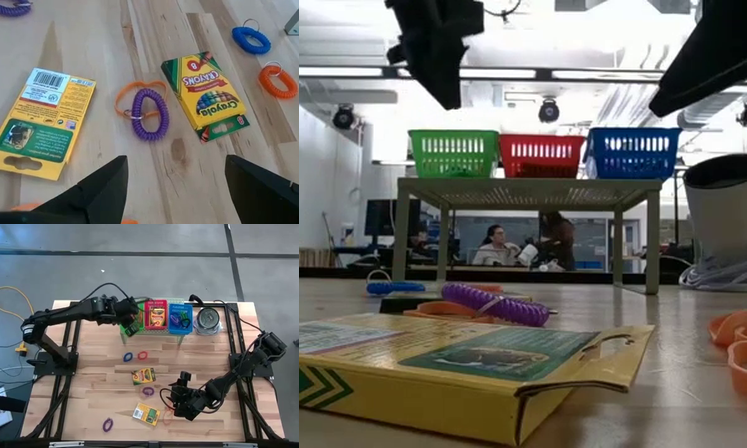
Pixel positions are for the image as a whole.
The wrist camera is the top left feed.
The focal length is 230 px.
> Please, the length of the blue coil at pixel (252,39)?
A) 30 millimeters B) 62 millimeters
B) 62 millimeters
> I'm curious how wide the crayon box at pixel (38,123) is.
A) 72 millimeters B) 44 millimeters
A) 72 millimeters
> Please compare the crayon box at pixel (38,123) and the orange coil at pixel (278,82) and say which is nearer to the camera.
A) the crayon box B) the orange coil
A) the crayon box
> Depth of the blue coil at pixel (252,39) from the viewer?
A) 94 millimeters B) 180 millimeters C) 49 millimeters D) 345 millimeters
D) 345 millimeters
